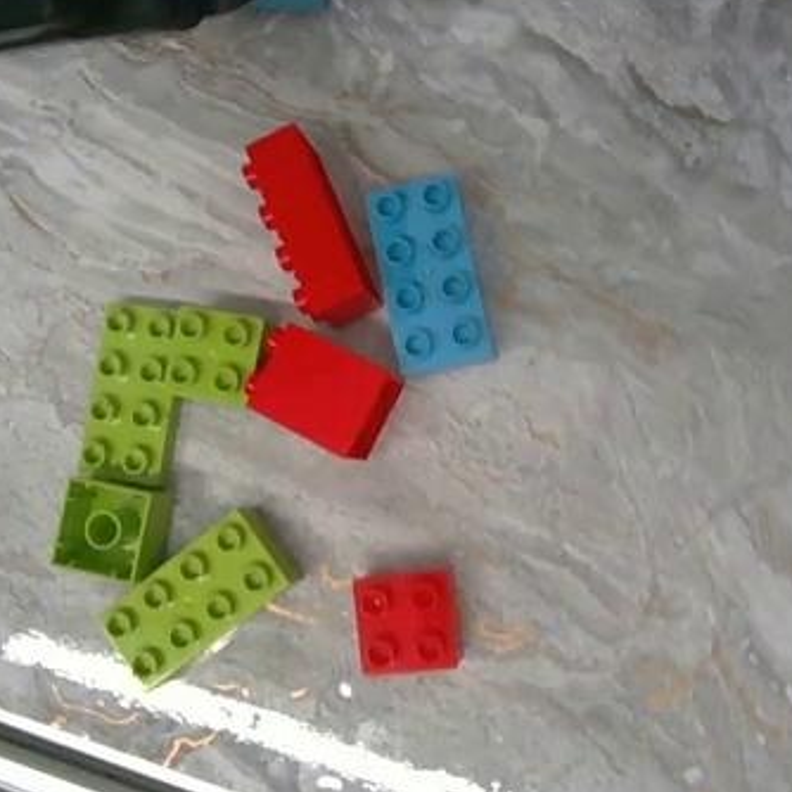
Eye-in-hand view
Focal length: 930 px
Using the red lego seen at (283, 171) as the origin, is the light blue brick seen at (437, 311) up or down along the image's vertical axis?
Down.
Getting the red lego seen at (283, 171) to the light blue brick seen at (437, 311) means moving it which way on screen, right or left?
Right.
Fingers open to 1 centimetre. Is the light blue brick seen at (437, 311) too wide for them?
Yes.
